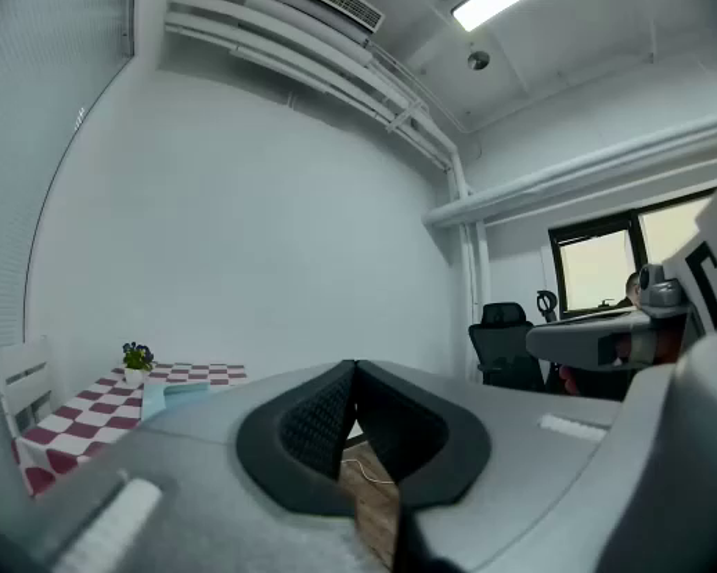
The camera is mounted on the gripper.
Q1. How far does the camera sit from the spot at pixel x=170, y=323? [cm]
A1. It's 82.2 centimeters away.

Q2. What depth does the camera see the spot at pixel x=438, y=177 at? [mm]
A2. 2276 millimeters from the camera.

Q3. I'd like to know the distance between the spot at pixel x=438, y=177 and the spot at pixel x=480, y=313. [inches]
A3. Estimated: 65.4 inches.

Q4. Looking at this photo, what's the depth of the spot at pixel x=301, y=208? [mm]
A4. I'd say 1280 millimeters.

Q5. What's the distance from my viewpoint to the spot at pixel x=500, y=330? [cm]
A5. 132.9 centimeters, roughly.

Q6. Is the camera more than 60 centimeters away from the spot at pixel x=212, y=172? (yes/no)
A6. yes

